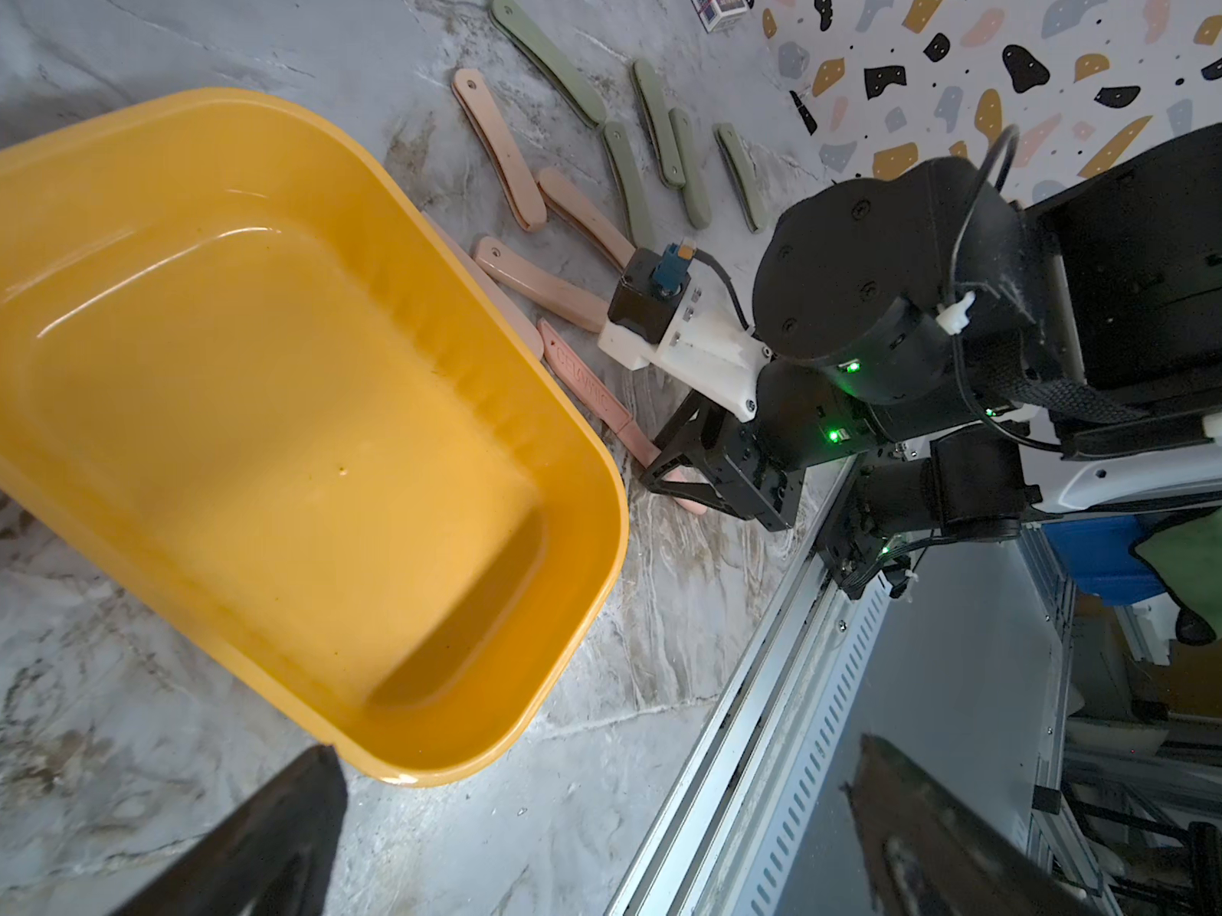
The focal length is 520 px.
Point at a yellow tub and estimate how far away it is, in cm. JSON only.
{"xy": [179, 320], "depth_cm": 21.6}
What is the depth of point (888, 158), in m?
0.60
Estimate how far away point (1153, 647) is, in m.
1.02
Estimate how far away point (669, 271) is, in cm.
24.9
